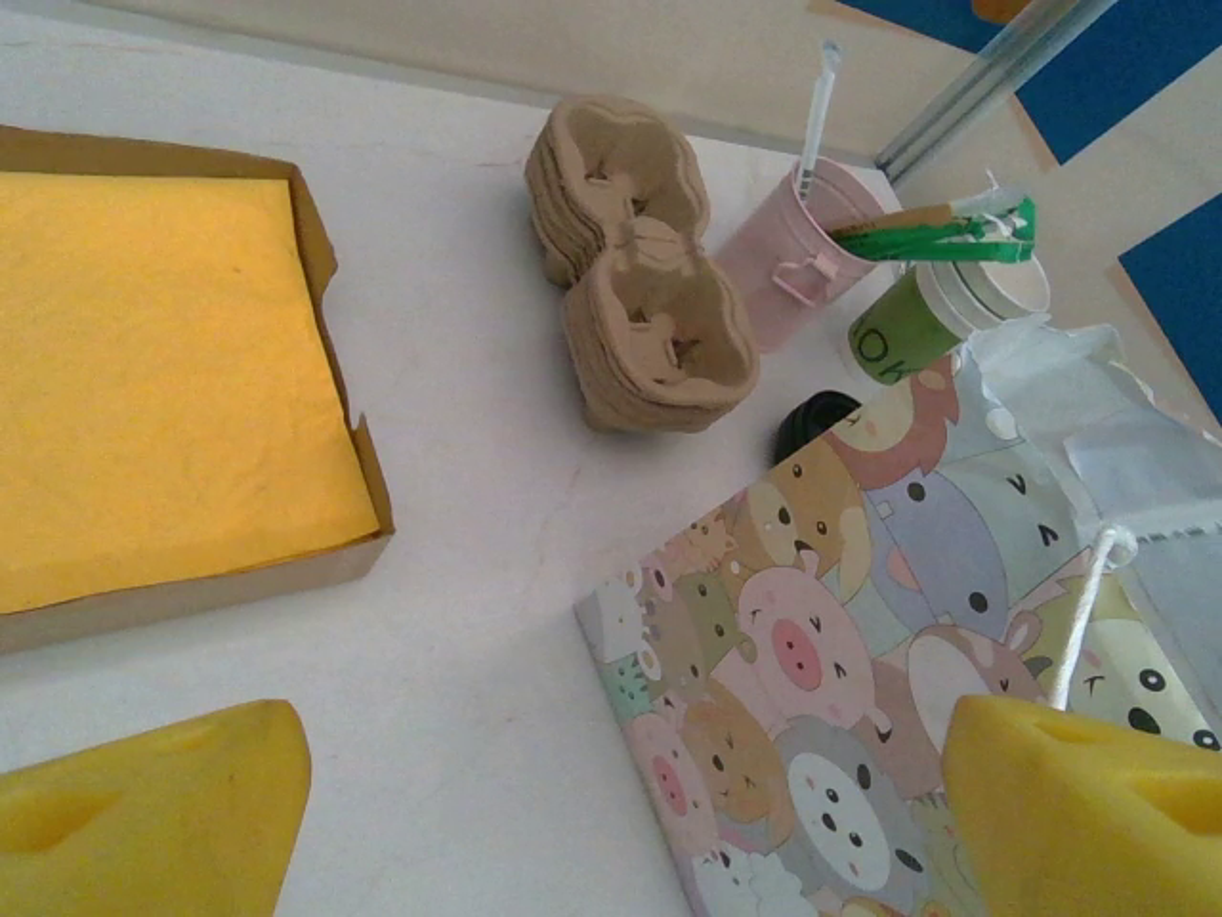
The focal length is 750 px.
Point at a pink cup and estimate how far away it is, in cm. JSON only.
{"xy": [787, 268], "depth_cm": 51.3}
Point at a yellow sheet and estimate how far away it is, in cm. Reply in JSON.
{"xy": [176, 447], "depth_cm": 32.7}
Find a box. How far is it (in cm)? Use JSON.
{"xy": [172, 600], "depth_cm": 29.6}
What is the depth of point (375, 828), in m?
0.322
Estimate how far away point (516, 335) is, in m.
0.477
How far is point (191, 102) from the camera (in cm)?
43.3
